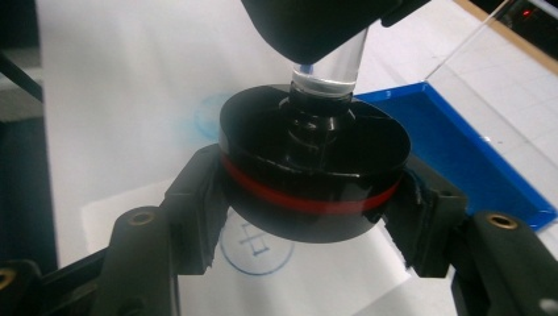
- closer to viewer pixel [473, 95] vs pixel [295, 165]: Pixel [295, 165]
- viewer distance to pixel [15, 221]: 13.5cm
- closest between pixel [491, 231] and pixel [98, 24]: Pixel [491, 231]
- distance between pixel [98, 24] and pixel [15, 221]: 16.5cm
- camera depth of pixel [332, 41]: 5.3cm
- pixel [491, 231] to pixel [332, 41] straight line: 5.2cm
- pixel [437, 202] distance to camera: 6.9cm
